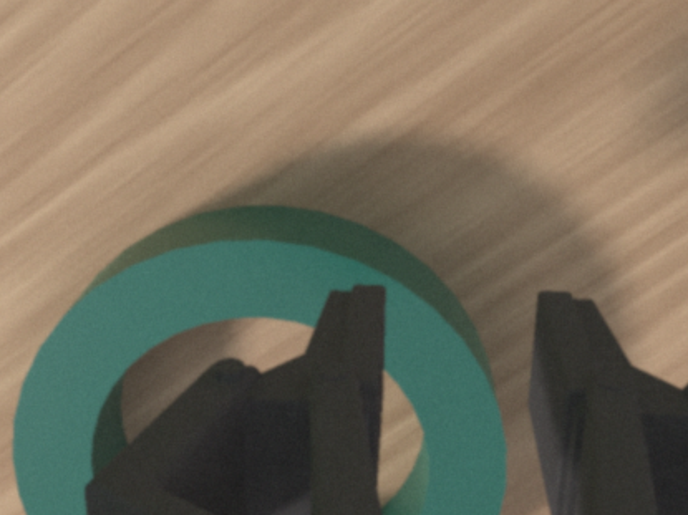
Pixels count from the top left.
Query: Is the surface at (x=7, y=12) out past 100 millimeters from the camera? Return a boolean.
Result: True
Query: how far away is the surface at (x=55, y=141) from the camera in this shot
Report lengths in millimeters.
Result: Its depth is about 211 millimeters.
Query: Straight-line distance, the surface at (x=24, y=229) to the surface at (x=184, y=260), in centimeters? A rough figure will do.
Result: About 5 centimeters.
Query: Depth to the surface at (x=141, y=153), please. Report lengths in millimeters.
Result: I'd say 211 millimeters.
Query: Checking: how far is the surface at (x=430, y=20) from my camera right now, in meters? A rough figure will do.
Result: 0.20 meters or so.
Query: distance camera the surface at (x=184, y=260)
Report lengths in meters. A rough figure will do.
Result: I'd estimate 0.19 meters.
